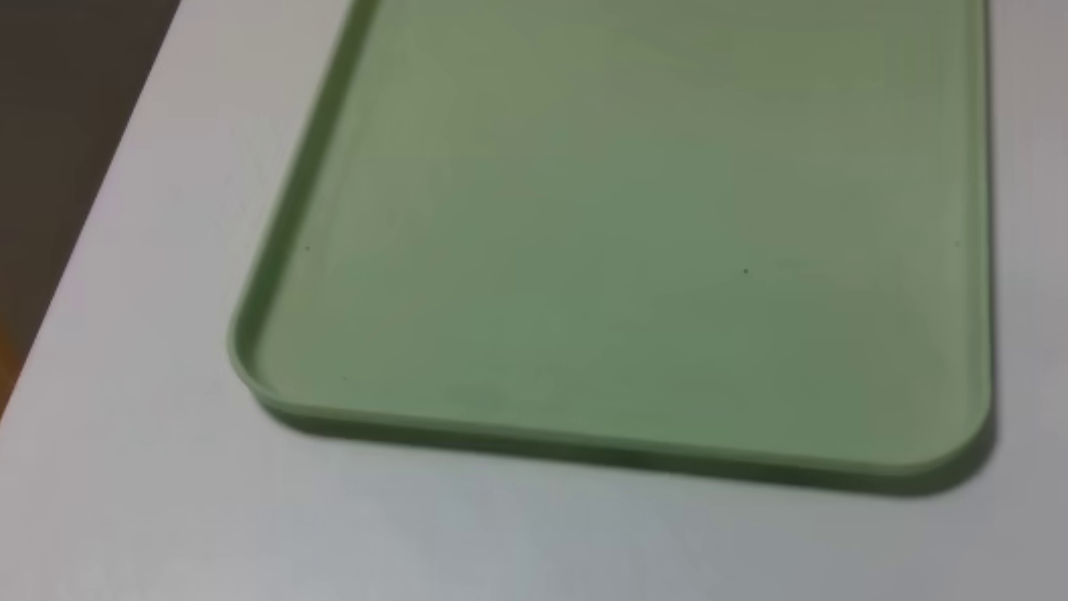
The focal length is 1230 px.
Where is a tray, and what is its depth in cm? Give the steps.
Position in the image: (630, 225)
Endpoints: (265, 238), (988, 238)
Span in the image = 988 − 265 = 723 px
Actual span ≈ 27.0 cm
Distance from the camera = focal length × actual span / span in the image = 1230 × 27.0 / 723 = 45.9 cm
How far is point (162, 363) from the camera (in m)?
0.445
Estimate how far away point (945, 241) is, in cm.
46.3
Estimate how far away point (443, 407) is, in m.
0.429
